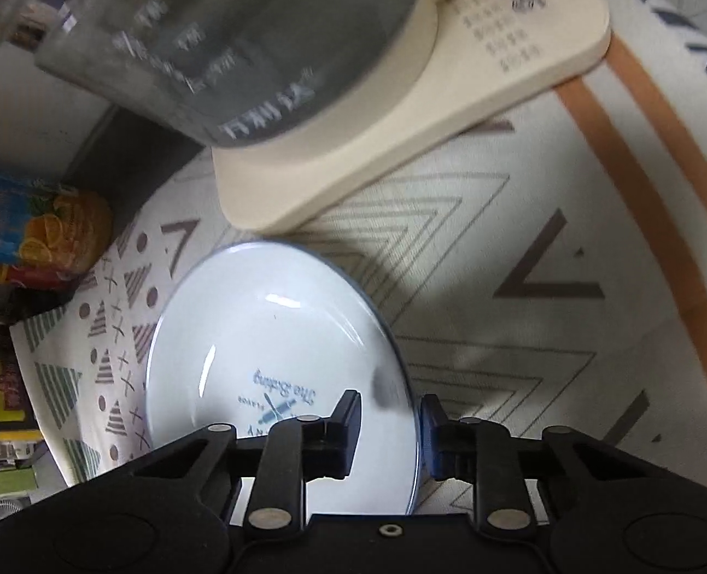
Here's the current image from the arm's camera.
> Is the spot at (701, 435) or the spot at (432, 12) the nearer one?
the spot at (701, 435)
> is the camera less than 6 centimetres away from the spot at (399, 0)
nope
> What is the direct line distance between the spot at (399, 0) and the spot at (432, 12)? Roughly is fine. Say it as you would aloud.
three centimetres
> Camera distance of the spot at (583, 252)? Roughly is fine. Say it as you would aloud.
fourteen centimetres
